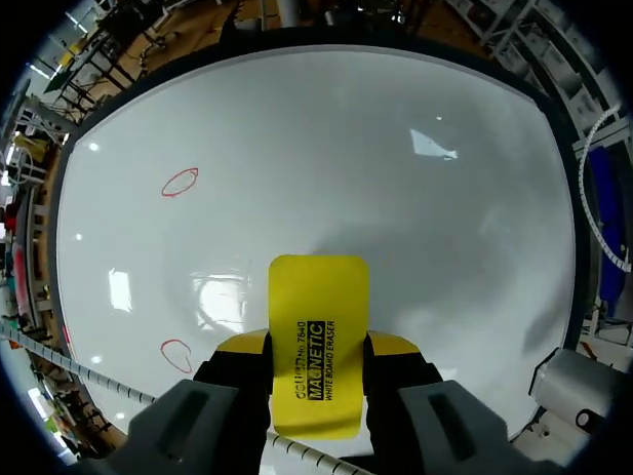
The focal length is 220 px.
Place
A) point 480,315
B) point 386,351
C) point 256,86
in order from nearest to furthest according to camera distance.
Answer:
point 386,351 → point 480,315 → point 256,86

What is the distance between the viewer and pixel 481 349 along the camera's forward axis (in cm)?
14.1

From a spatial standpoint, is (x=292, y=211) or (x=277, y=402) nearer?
(x=277, y=402)

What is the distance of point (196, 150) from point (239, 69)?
0.345 ft

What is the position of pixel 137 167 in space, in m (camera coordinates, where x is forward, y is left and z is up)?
(0.168, 0.196, 0.077)

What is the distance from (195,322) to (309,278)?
0.425 feet

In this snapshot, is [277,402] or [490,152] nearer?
[277,402]

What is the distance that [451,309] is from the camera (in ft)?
0.478

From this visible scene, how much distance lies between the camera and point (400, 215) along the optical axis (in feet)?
0.502

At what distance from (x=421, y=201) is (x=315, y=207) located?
8.2 centimetres

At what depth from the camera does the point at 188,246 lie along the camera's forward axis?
159 mm

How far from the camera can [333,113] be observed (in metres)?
0.161

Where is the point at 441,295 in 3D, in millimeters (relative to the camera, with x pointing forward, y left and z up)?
(147, -100, -46)

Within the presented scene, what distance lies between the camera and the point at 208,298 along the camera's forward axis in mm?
155

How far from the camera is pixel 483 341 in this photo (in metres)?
0.141

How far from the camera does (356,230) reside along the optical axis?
0.505 feet

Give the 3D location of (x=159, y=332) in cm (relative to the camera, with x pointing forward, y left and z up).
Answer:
(15.5, 15.4, -9.3)

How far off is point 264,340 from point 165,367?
0.578ft

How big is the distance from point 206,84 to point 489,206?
313mm

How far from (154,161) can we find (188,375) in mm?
218

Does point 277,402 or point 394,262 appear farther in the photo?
point 394,262

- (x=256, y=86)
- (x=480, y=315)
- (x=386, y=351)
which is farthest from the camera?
(x=256, y=86)

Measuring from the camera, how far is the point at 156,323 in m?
0.156
